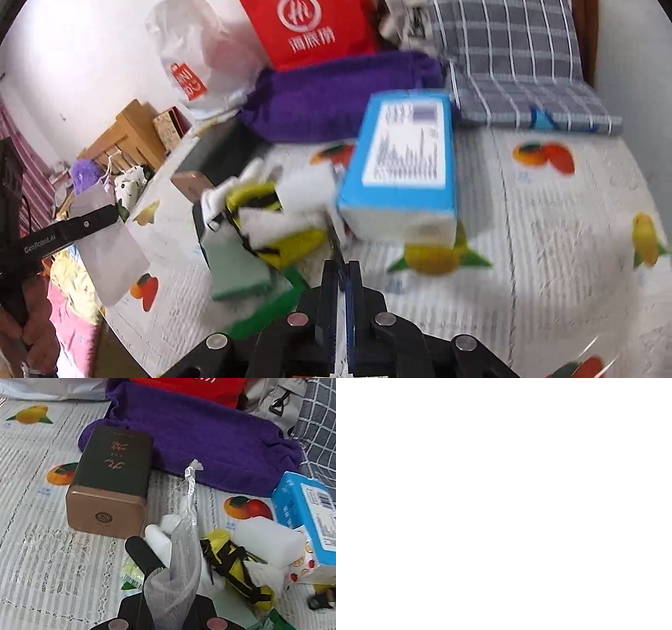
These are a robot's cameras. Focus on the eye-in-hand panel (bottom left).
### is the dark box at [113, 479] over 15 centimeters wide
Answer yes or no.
No

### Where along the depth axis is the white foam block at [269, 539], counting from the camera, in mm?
About 274 millimeters

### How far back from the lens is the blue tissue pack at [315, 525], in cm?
About 29.4 centimeters

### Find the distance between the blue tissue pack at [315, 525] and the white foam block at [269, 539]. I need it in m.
About 0.081 meters

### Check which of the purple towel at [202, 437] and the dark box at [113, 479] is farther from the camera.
The purple towel

